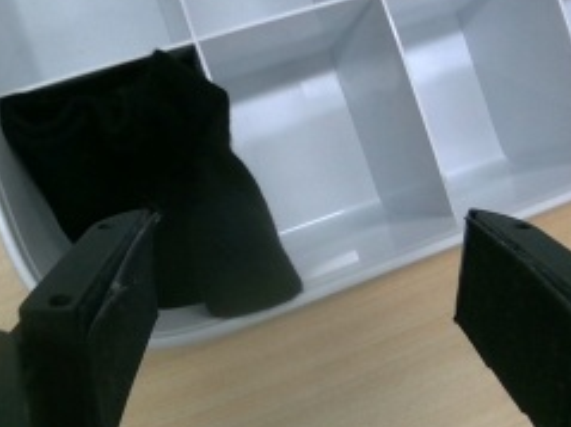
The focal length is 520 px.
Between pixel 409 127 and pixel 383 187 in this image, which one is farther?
pixel 383 187

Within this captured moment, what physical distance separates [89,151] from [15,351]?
0.085 meters

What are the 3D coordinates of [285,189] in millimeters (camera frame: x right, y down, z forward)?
(0, -10, 209)

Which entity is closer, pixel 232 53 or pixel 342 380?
pixel 232 53

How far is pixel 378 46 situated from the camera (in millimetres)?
174

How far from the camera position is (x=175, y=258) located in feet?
0.472

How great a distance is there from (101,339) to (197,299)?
0.248 ft

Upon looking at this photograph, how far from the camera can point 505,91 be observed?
21.6 cm

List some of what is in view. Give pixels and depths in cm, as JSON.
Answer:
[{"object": "black cloth", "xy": [146, 182], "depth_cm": 14.6}, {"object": "grey divided tray", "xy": [326, 8], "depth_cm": 16.3}]

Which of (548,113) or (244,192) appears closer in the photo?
(244,192)

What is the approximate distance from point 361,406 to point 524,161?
0.403 ft

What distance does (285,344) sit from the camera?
212 millimetres

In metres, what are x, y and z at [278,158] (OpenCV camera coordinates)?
(-0.003, -0.022, 0.209)

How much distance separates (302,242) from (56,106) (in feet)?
0.339

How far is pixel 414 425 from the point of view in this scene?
0.225 metres

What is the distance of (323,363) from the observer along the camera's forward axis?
8.50 inches

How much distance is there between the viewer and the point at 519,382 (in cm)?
8.4

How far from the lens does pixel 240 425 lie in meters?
0.207
